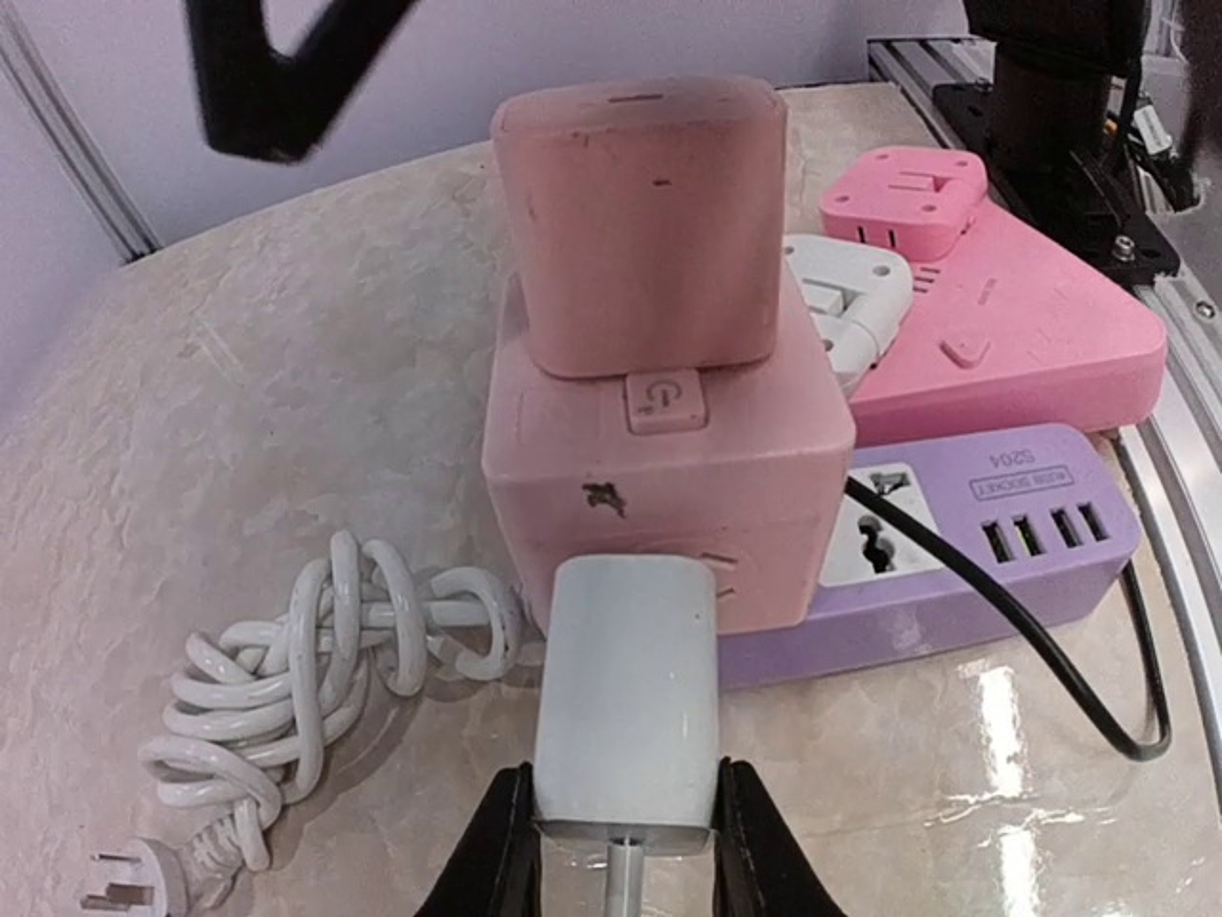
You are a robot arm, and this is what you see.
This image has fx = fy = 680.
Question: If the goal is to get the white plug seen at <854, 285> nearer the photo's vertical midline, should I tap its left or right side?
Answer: Right

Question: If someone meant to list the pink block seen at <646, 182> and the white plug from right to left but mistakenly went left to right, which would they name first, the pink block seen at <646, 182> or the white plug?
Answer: The pink block

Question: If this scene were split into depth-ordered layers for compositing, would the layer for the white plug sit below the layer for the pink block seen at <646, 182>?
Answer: Yes

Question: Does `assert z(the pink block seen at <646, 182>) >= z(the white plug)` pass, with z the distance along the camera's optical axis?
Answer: No

